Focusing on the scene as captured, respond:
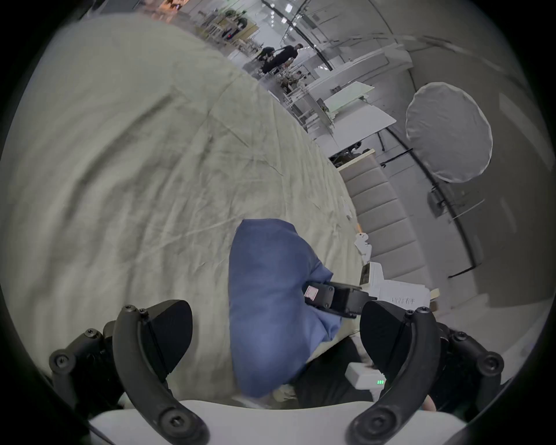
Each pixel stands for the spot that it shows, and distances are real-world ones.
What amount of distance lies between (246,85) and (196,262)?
681mm

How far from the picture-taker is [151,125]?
0.14 meters

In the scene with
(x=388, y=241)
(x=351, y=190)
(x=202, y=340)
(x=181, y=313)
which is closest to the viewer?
(x=181, y=313)

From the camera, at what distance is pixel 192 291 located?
0.12 meters

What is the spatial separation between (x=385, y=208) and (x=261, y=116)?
96.2cm

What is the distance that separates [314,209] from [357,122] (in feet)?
11.04

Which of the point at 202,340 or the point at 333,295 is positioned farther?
the point at 333,295

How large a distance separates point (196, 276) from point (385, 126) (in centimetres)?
327.4

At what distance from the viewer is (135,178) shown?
0.365 feet

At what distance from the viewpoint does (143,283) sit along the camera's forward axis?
91 mm

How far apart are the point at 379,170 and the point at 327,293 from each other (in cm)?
122.2

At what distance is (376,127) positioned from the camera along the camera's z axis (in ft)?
7.47

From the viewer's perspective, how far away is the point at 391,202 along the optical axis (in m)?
0.94

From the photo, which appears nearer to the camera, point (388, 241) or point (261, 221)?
point (261, 221)

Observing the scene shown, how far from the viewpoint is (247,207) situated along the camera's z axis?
0.746 ft

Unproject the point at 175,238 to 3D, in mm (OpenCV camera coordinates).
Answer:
(-91, 14, 128)

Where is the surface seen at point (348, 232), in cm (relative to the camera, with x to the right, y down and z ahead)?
(31.6, 4.2, 70.2)

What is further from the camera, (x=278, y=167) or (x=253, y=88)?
(x=253, y=88)

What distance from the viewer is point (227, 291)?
150 millimetres

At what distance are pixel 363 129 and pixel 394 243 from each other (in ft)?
8.63

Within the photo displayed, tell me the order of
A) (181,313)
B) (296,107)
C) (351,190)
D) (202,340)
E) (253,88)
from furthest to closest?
(296,107)
(351,190)
(253,88)
(202,340)
(181,313)

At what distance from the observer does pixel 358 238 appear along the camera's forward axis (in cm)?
85.0

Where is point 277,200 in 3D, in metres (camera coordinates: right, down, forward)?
(-0.002, -0.043, 0.304)
